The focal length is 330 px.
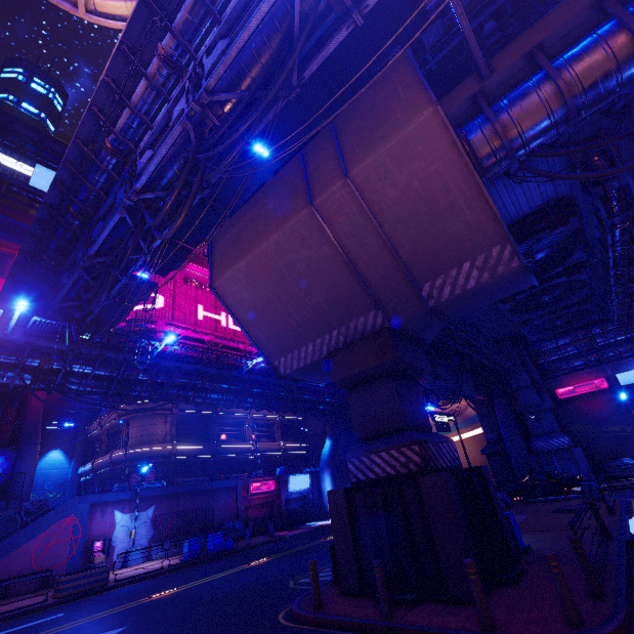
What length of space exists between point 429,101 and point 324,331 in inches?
306

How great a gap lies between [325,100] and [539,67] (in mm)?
9280

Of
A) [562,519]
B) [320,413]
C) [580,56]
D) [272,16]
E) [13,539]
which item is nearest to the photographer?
[580,56]

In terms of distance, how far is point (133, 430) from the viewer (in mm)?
33067

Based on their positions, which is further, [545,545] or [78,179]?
[78,179]

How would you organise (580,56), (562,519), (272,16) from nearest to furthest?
(580,56)
(272,16)
(562,519)

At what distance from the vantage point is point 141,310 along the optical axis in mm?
36465

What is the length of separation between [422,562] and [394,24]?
19046 mm

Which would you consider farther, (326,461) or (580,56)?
(326,461)

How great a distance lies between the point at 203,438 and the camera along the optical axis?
36.7 meters

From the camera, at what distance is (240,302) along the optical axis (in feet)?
44.2

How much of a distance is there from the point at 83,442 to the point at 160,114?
40.1 metres

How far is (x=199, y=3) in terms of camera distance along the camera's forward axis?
11.0 m

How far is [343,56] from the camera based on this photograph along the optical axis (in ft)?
46.9

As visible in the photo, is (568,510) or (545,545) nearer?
(545,545)

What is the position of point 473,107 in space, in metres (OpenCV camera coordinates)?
(4.79, -6.42, 10.13)

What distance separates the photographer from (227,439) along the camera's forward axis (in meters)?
38.5

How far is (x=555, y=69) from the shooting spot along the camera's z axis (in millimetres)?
8417

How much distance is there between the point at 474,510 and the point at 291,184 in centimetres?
1177

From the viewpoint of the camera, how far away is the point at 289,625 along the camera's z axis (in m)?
8.42

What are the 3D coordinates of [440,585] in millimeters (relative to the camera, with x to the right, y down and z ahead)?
(3049, 6619, 8079)

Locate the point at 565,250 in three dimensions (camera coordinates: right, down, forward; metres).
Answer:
(13.05, -3.48, 17.38)

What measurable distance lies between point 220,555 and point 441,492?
745 inches
